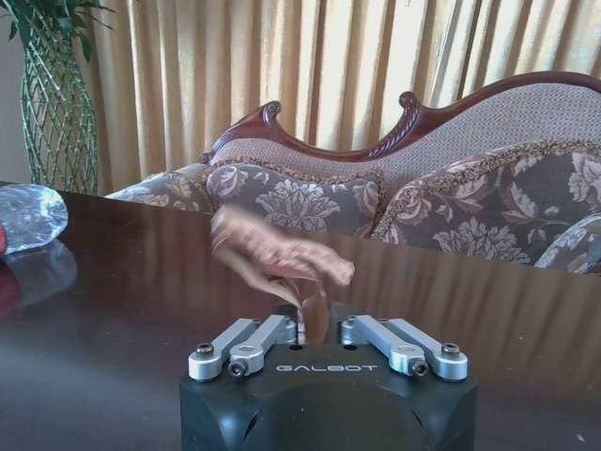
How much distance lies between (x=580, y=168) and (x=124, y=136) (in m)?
2.401

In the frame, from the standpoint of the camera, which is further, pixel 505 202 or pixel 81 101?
pixel 81 101

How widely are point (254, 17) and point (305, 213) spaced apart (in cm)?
127.4

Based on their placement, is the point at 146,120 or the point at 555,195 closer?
the point at 555,195

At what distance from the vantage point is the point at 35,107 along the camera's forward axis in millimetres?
1655

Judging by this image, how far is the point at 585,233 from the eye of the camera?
0.960 metres

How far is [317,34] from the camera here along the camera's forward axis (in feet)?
6.337

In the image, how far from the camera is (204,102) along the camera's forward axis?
7.318 ft

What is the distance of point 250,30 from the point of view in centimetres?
201.3

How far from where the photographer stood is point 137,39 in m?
2.149

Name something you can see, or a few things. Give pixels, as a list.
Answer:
- crumpled pink-white wrapper (282, 259)

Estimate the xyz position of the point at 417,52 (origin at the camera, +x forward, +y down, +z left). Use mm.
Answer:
(1817, -876, -603)

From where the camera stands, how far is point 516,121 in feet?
4.347

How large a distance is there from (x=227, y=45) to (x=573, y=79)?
5.435 feet

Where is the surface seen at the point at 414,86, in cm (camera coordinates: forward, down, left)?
(187.9, -72.5, -60.8)

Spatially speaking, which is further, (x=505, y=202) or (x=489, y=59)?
(x=489, y=59)

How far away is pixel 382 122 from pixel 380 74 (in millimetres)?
245

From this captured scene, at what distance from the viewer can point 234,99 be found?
2175mm
